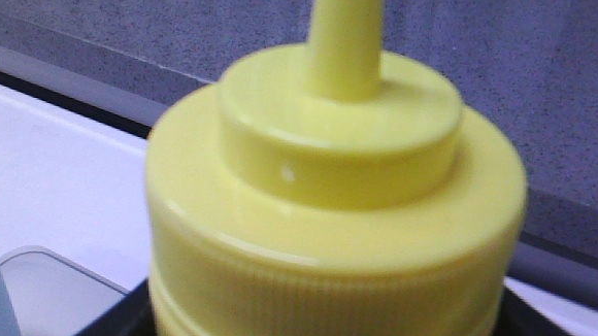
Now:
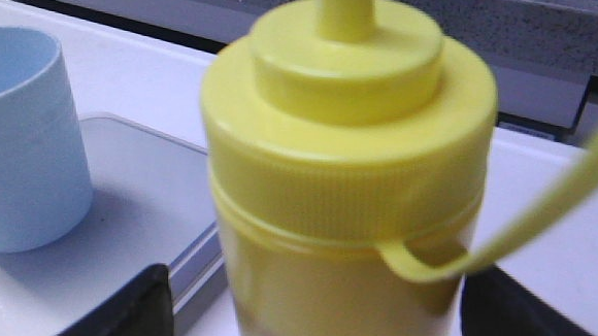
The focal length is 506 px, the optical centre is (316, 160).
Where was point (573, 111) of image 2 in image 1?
hidden
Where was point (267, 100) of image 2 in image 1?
moved
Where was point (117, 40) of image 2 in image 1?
[52, 122]
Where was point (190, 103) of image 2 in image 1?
[126, 207]
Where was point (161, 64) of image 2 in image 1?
[98, 155]
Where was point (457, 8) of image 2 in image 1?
hidden
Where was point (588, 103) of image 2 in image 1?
hidden
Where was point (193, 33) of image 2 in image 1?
[130, 120]
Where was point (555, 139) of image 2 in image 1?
hidden
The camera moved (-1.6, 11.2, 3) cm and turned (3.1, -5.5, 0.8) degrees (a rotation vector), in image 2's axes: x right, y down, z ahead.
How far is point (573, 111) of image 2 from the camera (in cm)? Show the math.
Match in image 1: hidden, so can't triangulate
Estimated depth ~ 35.8 cm
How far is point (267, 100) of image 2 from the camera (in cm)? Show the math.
Match in image 1: it moved, so can't triangulate
Estimated depth ~ 9.6 cm
